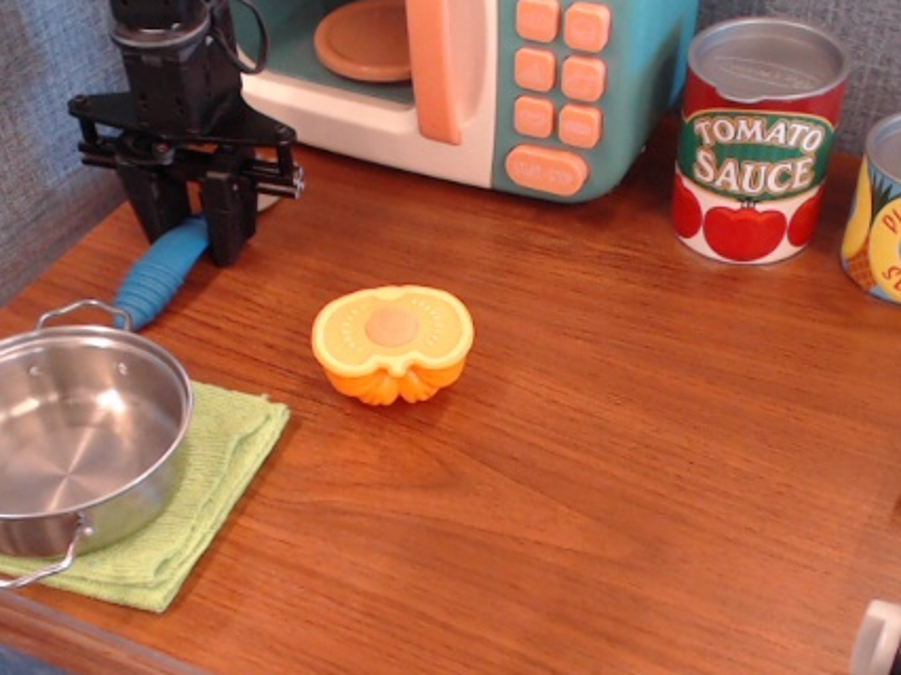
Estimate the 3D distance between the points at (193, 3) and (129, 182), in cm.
8.7
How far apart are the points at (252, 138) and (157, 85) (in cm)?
4.2
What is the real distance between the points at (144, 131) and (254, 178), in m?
0.048
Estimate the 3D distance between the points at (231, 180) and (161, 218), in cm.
5.3
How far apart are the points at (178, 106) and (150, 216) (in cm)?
6.1
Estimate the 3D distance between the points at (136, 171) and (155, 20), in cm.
7.3
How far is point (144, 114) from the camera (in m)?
0.529
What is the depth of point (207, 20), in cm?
50.6
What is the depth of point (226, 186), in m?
0.540
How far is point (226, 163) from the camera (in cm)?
54.2
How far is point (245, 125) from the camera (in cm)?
53.7
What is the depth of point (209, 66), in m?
0.526
